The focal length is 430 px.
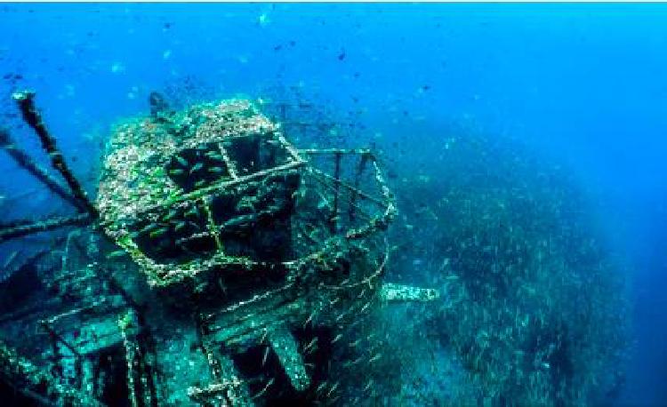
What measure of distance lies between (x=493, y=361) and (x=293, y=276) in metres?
7.24

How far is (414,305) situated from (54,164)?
8852 mm

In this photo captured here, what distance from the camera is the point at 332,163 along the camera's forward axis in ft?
65.1

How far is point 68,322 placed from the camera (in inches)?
316

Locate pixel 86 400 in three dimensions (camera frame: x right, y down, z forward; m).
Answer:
(-3.84, 3.07, 6.75)

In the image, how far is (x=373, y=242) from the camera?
1202cm

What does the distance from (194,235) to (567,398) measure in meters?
11.6

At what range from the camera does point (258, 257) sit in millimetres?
9219

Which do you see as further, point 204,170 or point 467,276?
point 467,276

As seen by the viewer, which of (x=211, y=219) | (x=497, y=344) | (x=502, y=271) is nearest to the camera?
(x=211, y=219)

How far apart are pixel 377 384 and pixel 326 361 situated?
1.20 metres

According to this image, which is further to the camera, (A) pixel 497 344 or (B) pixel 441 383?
(A) pixel 497 344

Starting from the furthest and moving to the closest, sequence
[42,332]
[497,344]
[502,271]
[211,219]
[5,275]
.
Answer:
[502,271], [497,344], [5,275], [42,332], [211,219]

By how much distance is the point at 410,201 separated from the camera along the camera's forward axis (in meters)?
17.1

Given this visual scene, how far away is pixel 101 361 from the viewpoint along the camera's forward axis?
24.8 ft

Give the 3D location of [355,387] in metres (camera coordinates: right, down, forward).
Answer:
(0.44, 3.76, 8.82)

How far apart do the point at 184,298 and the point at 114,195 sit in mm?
2357

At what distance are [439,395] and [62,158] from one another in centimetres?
866

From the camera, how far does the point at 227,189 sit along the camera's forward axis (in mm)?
7082

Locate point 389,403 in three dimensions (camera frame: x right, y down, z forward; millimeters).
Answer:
(1147, 4137, 8938)

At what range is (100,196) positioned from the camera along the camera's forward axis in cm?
812

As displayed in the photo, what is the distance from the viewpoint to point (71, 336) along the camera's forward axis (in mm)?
7762

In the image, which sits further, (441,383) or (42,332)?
(441,383)
